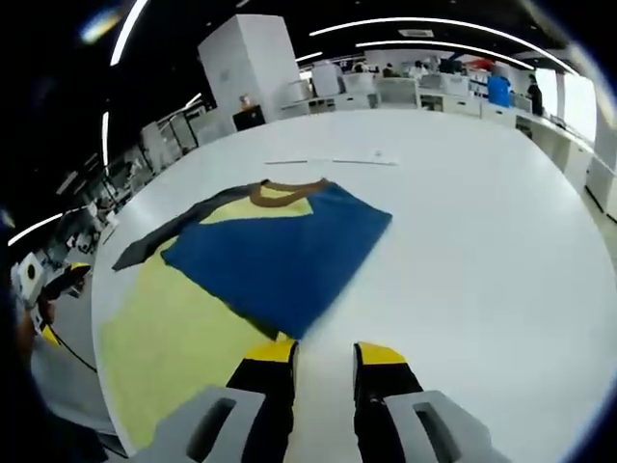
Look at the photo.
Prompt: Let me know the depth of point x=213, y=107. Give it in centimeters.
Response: 238.7

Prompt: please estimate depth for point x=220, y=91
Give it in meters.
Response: 2.115

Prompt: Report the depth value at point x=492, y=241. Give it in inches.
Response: 6.0

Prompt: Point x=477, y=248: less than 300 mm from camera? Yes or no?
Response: yes

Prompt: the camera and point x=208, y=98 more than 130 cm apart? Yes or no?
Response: yes

